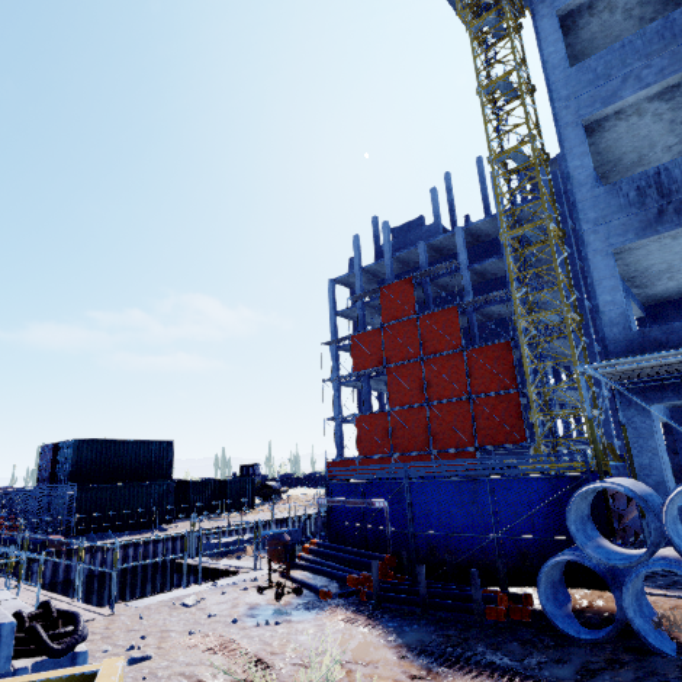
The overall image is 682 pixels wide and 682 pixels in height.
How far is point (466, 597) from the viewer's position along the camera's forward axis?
322 inches

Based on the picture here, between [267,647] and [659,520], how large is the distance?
622 cm

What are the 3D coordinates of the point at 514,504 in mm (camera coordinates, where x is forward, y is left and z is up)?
(9352, -3484, -3273)

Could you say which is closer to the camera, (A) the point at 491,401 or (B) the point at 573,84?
(B) the point at 573,84

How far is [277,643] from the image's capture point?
7.53m

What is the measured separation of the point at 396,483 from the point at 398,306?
108 ft

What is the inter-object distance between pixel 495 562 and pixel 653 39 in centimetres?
1363

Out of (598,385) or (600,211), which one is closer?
(600,211)

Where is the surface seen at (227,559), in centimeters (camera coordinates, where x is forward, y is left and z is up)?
(1532, 375, -720)

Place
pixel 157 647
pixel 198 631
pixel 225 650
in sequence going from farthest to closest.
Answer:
pixel 198 631 → pixel 157 647 → pixel 225 650

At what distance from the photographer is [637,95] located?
12.3 meters

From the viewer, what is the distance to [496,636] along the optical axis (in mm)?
7402

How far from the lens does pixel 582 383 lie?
8913 millimetres

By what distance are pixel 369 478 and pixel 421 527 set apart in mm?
2116

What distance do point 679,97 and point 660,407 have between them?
9461 mm

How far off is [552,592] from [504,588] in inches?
41.6

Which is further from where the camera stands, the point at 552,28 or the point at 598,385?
the point at 598,385

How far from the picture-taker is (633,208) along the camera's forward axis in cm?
1181

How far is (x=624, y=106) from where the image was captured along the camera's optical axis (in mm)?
12657

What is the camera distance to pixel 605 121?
545 inches

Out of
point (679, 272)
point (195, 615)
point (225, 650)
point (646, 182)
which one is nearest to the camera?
point (225, 650)

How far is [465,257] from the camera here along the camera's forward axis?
4201 centimetres

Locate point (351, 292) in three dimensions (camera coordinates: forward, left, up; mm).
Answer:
(55739, -1326, 5855)
